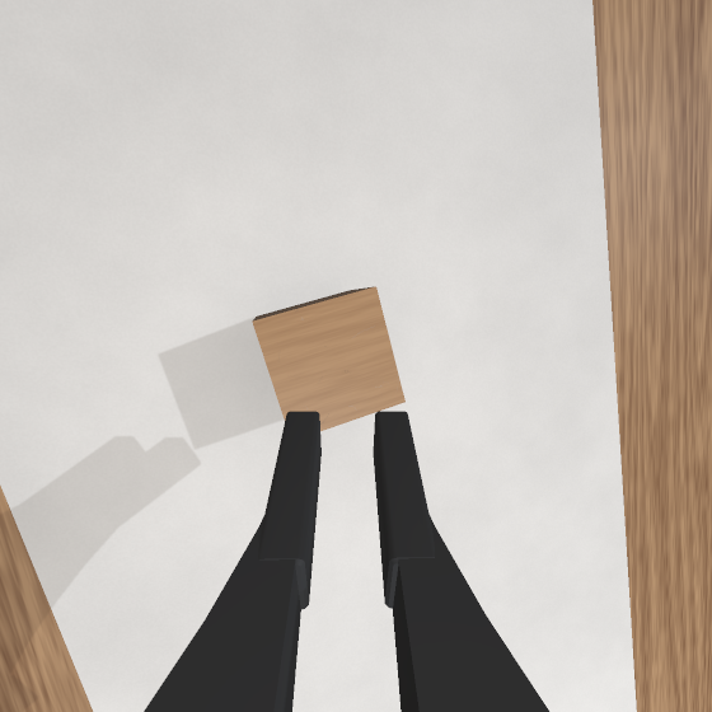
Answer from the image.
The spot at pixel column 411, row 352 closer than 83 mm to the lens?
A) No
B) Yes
A
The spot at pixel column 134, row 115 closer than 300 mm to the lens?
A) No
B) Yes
B
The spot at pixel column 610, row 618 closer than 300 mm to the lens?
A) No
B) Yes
B
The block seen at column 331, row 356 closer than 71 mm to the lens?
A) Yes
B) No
B
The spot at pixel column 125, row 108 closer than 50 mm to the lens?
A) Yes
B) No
B
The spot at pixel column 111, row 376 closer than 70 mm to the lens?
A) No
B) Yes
A
